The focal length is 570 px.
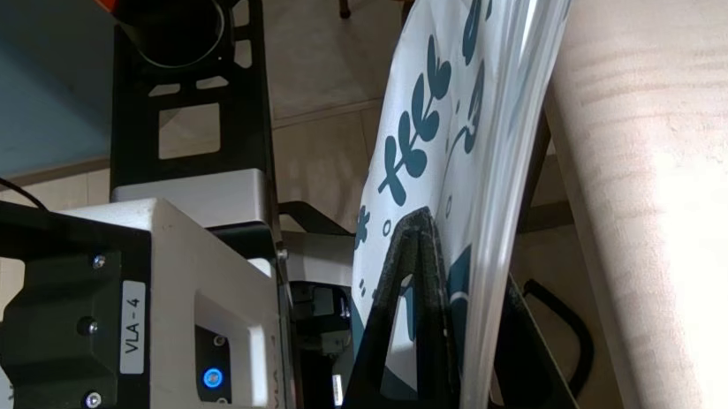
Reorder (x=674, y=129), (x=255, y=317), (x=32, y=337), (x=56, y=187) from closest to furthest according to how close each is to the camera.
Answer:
(x=32, y=337)
(x=674, y=129)
(x=255, y=317)
(x=56, y=187)

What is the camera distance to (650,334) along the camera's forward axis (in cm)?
27.6

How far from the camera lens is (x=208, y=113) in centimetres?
59.7

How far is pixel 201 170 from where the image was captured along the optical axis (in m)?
0.56

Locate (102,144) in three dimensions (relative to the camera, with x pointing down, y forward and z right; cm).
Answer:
(-13.2, 129.9, -58.0)

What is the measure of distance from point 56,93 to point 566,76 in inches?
41.44

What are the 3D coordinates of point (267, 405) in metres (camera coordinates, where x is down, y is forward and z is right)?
(0.155, 0.433, -0.074)

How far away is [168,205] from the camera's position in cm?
30.1

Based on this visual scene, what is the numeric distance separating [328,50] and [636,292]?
118.7 centimetres

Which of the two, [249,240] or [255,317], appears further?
[249,240]

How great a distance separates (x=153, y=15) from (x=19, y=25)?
564 millimetres

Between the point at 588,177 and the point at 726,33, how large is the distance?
0.11 metres

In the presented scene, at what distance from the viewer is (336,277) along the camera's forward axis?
85.3 centimetres

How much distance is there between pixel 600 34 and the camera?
0.33m

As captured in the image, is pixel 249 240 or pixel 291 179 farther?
pixel 291 179

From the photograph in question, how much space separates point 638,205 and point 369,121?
3.348 ft

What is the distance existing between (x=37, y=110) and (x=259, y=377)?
95.3 cm

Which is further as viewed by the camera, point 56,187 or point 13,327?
point 56,187

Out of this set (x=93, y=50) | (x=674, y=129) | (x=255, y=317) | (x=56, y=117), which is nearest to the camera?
(x=674, y=129)

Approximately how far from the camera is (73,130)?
1232 mm

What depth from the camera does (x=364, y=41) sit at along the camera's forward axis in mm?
1365

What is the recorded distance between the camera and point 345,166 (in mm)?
1255

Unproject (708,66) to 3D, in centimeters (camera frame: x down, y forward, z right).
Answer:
(-7.6, 30.6, 18.9)
